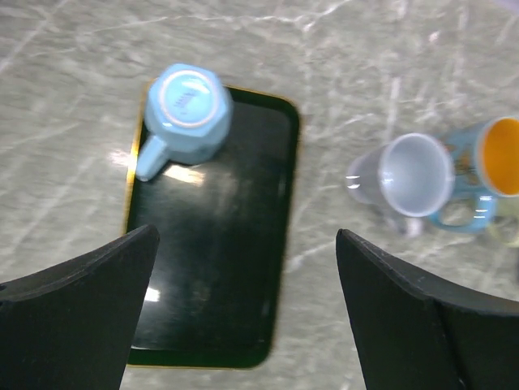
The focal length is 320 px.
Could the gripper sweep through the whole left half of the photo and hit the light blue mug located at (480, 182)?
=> no
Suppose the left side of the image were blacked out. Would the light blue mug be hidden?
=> no
